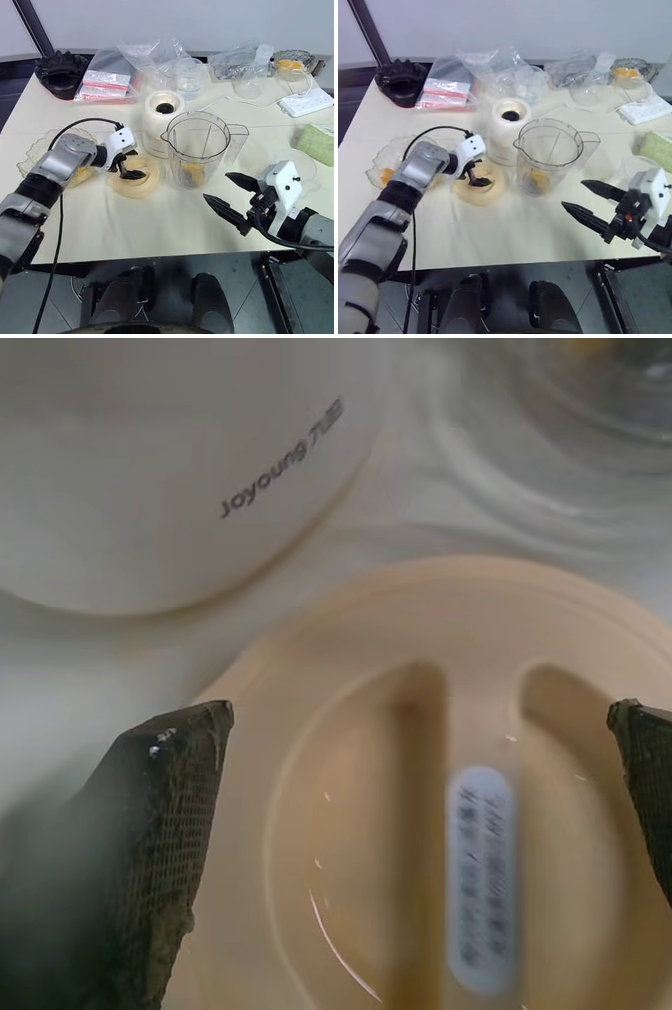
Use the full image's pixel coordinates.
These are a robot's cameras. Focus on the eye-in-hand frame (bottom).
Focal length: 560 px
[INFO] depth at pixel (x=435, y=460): 165 mm.
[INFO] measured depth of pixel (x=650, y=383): 160 mm.
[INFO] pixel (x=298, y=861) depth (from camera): 113 mm.
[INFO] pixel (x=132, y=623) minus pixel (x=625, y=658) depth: 44 mm.
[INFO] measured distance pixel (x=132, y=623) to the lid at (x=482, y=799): 108 mm.
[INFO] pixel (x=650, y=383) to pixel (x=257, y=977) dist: 191 mm.
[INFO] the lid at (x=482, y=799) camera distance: 106 mm.
